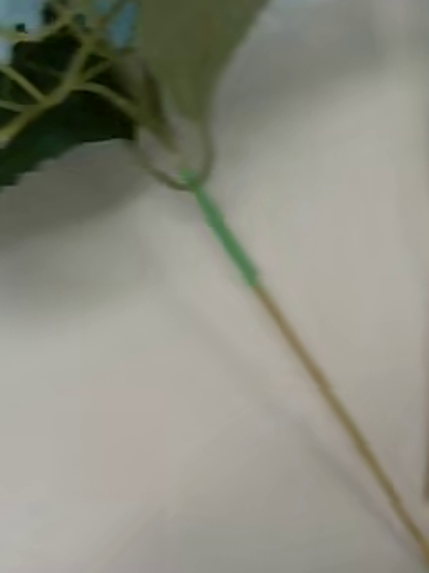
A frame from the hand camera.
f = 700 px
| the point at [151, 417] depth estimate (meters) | 0.211 |
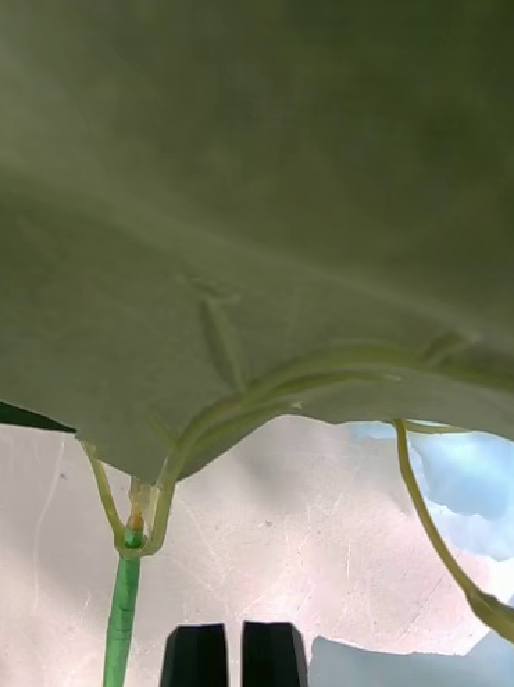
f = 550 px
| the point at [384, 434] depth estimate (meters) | 0.123 |
